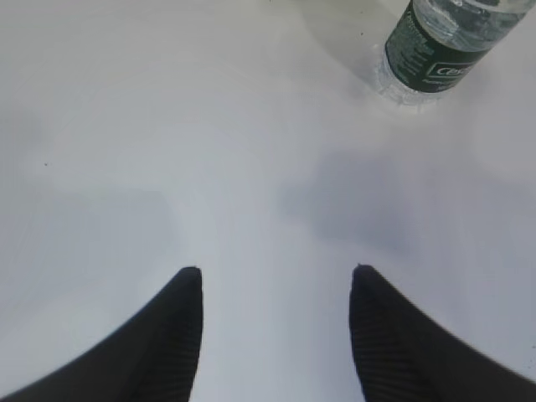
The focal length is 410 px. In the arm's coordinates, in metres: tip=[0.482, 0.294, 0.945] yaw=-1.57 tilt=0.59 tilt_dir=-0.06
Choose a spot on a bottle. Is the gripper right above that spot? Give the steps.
Bottle: pixel (440, 37)
Going straight down, the gripper lands at: (261, 288)
Gap right in the picture ≈ 0.101 m
Gap up in the picture ≈ 0.146 m
Picture right, in the arm's axes = (cos(yaw), sin(yaw)) = (cos(-1.57), sin(-1.57)) = (0.001, -1.000)
Picture up, in the arm's axes = (-sin(yaw), cos(yaw)) = (1.000, 0.001)
Move = gap right × picture right + gap up × picture up = 0.101 × (0.001, -1.000) + 0.146 × (1.000, 0.001) = (0.146, -0.101) m
Target = tip + move = (0.482, 0.294) + (0.146, -0.101) = (0.628, 0.193) m
Length of the move = √(0.146² + (-0.101)²) = 0.178 m
Lined up (within 0.02 m)? 0.178 ≥ 0.02, so no
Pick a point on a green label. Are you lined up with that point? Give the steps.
Green label: pixel (429, 66)
Going straight down, the gripper lands at: (261, 288)
Gap right in the picture ≈ 0.105 m
Gap up in the picture ≈ 0.141 m
Picture right, in the arm's axes = (cos(yaw), sin(yaw)) = (cos(-1.57), sin(-1.57)) = (0.001, -1.000)
Picture up, in the arm's axes = (-sin(yaw), cos(yaw)) = (1.000, 0.001)
Move = gap right × picture right + gap up × picture up = 0.105 × (0.001, -1.000) + 0.141 × (1.000, 0.001) = (0.141, -0.105) m
Target = tip + move = (0.482, 0.294) + (0.141, -0.105) = (0.623, 0.189) m
Length of the move = √(0.141² + (-0.105)²) = 0.176 m
Lined up (within 0.02 m)? 0.176 ≥ 0.02, so no
